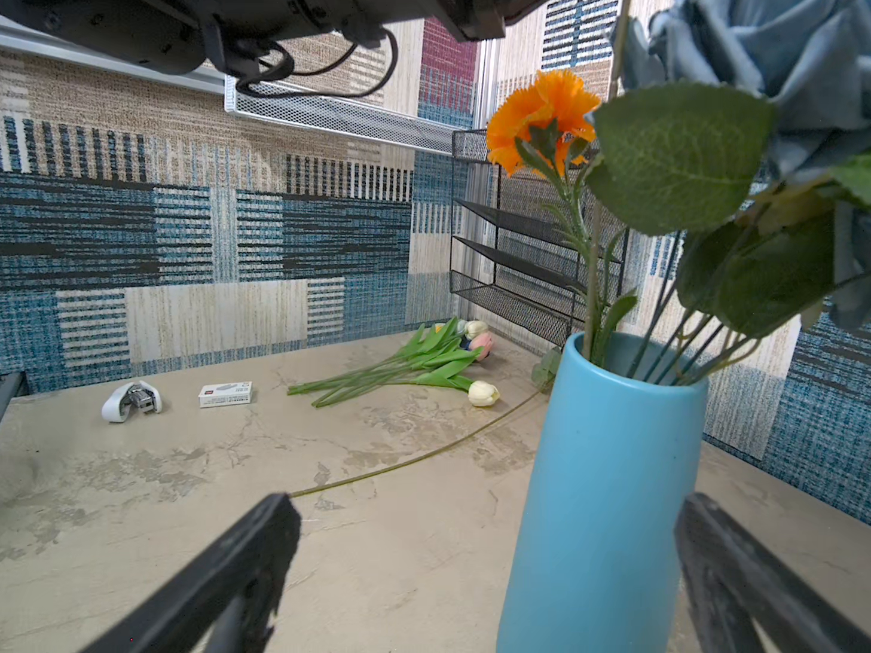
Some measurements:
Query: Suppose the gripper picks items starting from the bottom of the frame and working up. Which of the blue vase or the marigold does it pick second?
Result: the marigold
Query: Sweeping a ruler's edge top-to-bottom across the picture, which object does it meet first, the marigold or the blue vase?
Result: the marigold
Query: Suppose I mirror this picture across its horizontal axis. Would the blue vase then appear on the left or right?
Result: right
